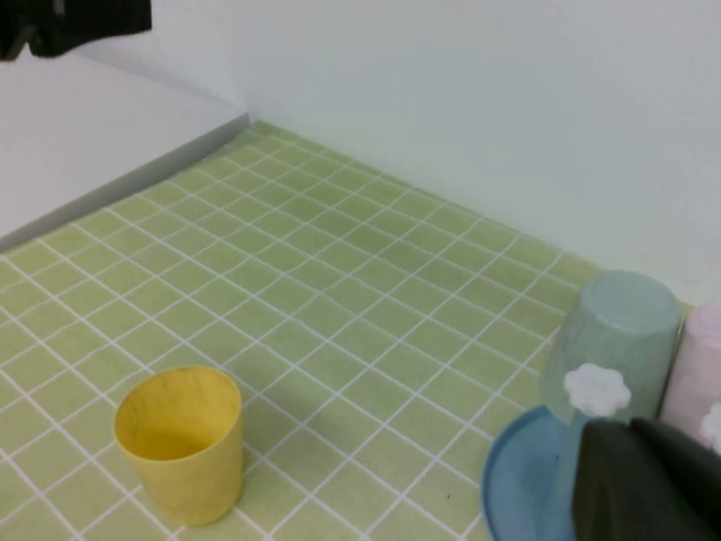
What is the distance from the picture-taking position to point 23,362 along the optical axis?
0.60 metres

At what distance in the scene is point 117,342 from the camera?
2.022 ft

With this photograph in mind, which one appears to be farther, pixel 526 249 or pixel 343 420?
pixel 526 249

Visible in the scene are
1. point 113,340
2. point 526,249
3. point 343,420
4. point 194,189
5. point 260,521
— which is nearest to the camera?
point 260,521

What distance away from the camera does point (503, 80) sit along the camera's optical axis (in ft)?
2.13

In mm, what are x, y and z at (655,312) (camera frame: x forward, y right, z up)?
(392, 173, -19)

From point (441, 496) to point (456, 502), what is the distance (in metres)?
0.01

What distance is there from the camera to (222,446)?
16.35 inches

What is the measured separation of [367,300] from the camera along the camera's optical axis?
64.8 centimetres

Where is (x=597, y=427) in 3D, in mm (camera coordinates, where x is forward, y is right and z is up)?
(109, 39, -24)

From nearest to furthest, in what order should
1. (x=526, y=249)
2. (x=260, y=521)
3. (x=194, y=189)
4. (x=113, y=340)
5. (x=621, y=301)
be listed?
1. (x=621, y=301)
2. (x=260, y=521)
3. (x=113, y=340)
4. (x=526, y=249)
5. (x=194, y=189)

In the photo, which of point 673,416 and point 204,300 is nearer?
point 673,416

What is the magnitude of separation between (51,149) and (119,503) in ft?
1.96

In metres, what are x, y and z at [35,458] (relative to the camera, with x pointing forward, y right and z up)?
(0.514, -0.236, -0.134)

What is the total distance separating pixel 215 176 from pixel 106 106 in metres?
0.28

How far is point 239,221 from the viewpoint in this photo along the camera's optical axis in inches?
30.36

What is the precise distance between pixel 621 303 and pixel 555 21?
296mm

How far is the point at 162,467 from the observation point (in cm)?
40.4

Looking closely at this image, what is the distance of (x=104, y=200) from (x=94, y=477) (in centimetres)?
43.3

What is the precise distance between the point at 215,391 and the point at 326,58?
0.48 m

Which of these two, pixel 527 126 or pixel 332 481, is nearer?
pixel 332 481

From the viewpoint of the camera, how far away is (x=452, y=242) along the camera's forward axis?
2.363ft

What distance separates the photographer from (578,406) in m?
0.35
